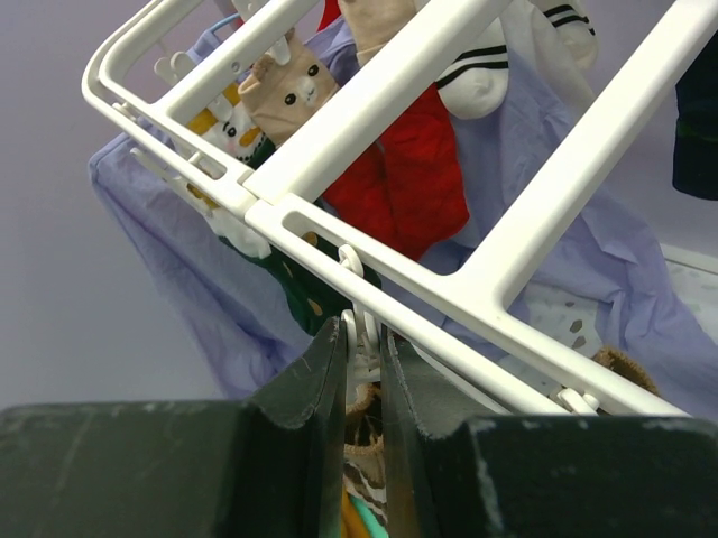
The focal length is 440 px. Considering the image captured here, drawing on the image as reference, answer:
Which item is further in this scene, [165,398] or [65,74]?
[165,398]

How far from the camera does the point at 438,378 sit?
3.67 inches

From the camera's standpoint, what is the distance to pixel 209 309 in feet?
1.71

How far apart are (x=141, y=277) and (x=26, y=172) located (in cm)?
17.8

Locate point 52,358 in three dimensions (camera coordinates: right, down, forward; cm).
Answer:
(-40.7, 10.6, 56.3)

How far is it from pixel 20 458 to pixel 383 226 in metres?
0.43

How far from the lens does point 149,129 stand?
22.7cm

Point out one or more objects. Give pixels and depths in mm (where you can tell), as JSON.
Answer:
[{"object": "hanger", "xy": [381, 95]}, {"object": "white clip", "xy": [359, 325], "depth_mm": 131}]

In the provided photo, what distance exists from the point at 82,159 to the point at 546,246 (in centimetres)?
55.5

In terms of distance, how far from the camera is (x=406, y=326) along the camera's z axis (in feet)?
0.38

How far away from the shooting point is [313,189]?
0.17 metres

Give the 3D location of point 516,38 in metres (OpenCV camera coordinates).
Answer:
(0.134, -0.213, 0.392)

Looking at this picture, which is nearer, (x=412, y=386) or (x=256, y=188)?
(x=412, y=386)

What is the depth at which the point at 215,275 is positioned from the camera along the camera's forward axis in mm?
489

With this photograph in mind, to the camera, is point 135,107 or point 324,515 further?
point 135,107

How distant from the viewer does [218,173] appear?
182 mm

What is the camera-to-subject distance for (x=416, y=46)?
18.0 centimetres

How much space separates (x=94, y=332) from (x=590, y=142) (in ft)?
2.09
